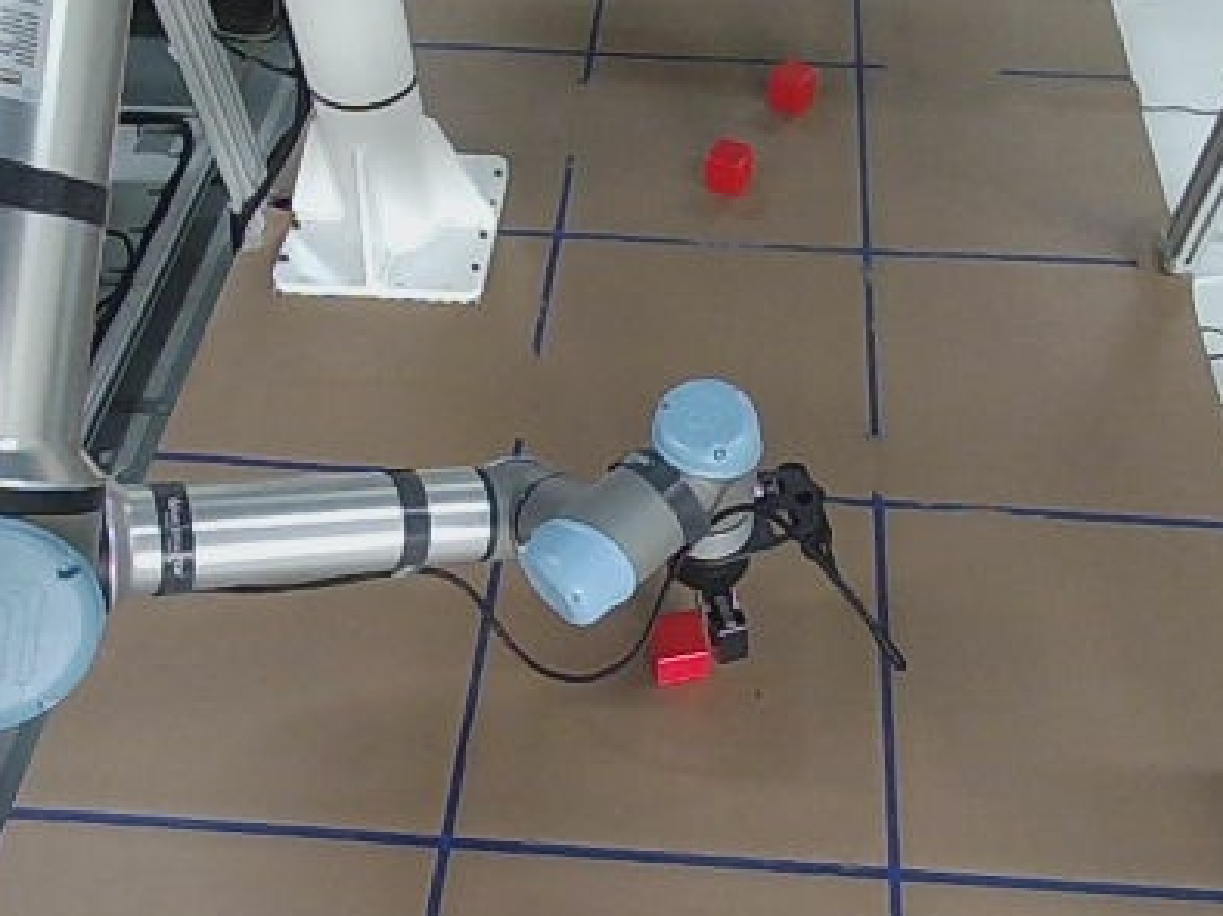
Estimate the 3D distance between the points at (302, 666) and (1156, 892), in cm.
81.4
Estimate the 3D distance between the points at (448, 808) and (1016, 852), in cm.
51.0
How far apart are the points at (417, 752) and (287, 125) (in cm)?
78.8
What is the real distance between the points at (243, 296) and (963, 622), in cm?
93.8
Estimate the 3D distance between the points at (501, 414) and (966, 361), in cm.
55.1
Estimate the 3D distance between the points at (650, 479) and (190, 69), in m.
0.851
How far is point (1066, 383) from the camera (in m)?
1.341
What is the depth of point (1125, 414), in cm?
130.9
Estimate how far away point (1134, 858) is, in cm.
101.4
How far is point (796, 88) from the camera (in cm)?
161.4
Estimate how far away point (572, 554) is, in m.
0.777
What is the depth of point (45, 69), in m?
0.549
